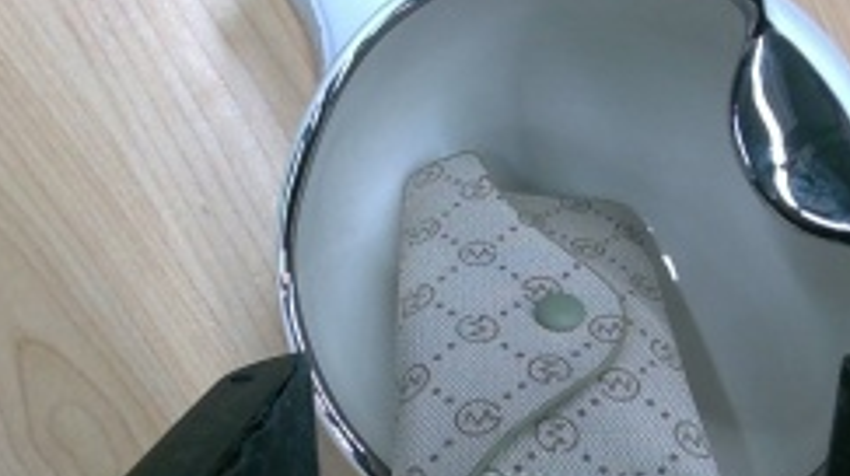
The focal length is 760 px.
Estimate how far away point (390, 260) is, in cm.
19.2
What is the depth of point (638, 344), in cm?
16.1
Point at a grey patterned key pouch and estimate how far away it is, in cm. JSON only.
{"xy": [554, 474], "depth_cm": 13.7}
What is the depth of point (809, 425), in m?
0.160
